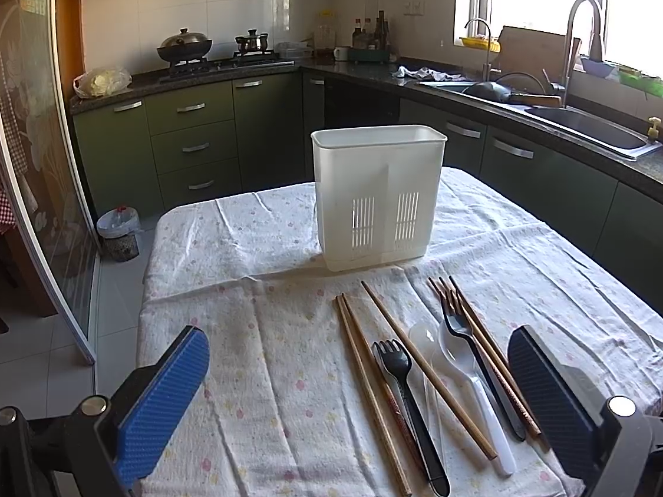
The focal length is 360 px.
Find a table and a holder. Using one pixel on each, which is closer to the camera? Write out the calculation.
Table: at (267, 480), depth ≈ 21.6 cm
Holder: at (377, 196), depth ≈ 39.8 cm
Depths: 21.6 < 39.8
Answer: table
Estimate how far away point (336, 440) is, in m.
0.252
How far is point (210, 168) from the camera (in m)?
1.892
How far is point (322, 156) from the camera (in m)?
0.361
